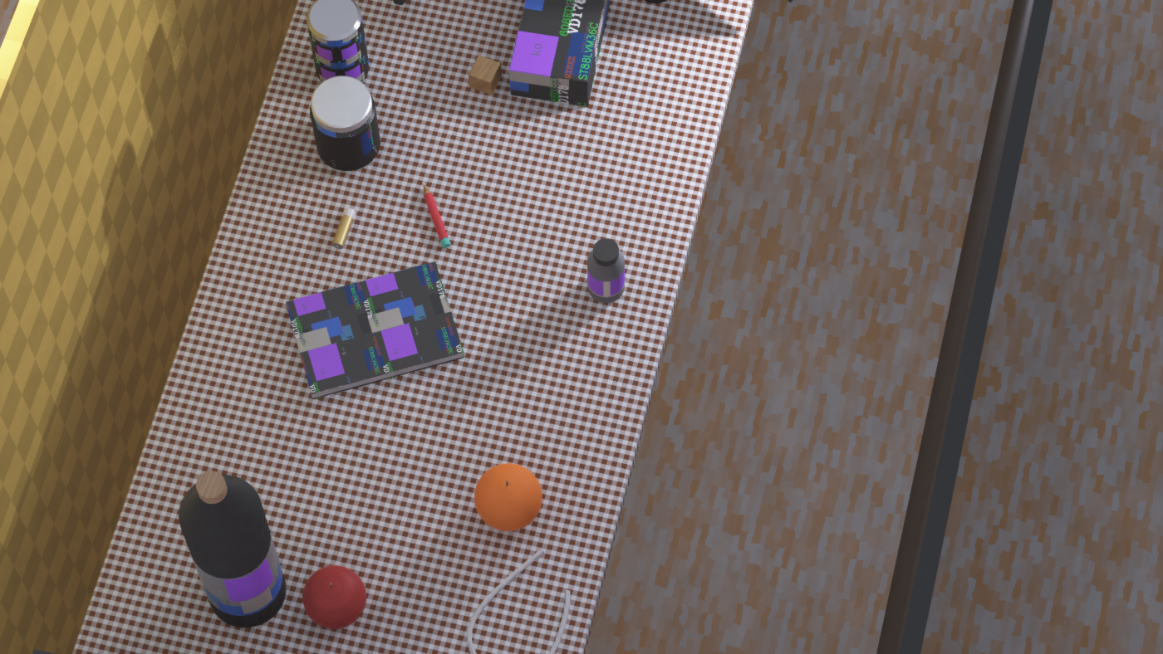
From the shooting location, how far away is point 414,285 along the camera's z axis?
3.209m

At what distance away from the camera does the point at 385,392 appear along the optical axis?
10.390 ft

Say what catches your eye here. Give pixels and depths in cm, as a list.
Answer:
- battery (344, 228): 324.6 cm
- bottle (233, 549): 283.4 cm

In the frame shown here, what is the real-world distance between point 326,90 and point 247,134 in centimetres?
64.6

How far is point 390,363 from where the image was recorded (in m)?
3.165

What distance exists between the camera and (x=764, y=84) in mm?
4256

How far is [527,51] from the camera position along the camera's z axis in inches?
129.90

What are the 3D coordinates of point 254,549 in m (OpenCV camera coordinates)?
(-0.345, 0.234, 2.867)

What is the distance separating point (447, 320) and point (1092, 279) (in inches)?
51.31

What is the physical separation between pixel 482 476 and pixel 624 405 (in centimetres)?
20.3

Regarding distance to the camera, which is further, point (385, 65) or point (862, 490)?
point (862, 490)

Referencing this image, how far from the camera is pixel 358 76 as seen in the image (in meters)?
3.330

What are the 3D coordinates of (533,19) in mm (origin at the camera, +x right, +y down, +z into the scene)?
(-58, -376, 3319)

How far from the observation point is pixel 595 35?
3.308 metres

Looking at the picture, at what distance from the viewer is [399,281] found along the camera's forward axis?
321.2cm

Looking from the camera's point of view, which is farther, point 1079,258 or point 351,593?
point 1079,258

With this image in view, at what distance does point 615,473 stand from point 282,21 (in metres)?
1.097

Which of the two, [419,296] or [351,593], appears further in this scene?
[419,296]
